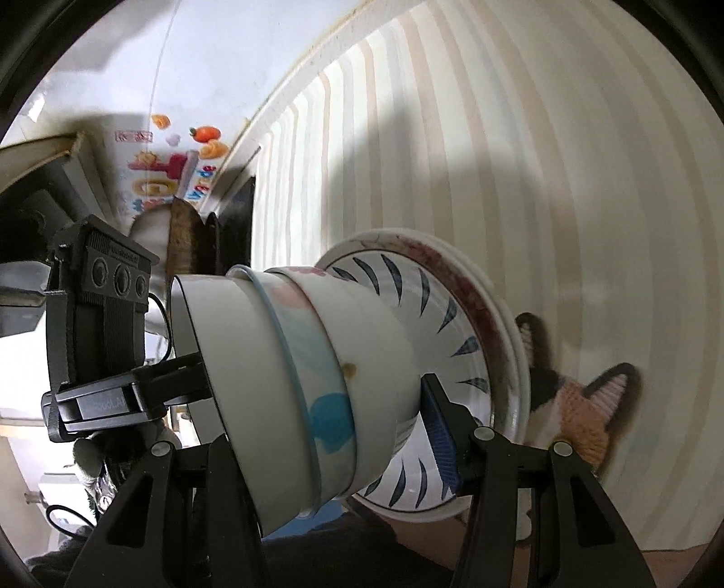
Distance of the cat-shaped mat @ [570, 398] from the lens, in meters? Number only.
0.119

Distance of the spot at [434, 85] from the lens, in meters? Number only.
0.170

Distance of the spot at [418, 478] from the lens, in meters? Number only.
0.164

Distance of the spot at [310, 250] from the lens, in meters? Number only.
0.308

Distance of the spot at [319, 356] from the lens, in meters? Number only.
0.079

